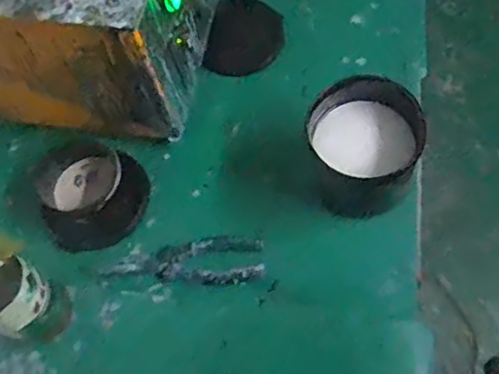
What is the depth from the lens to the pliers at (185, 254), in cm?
62.8
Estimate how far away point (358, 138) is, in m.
0.594
